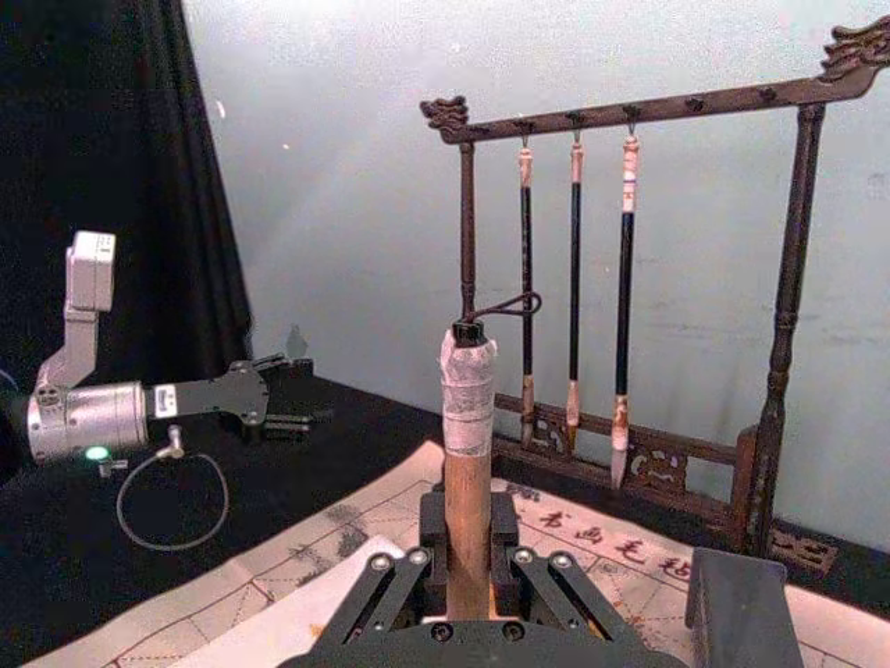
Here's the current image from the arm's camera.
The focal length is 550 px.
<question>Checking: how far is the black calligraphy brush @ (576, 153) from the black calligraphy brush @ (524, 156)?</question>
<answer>4.2 cm</answer>
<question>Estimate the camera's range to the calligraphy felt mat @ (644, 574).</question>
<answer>41.5 cm</answer>
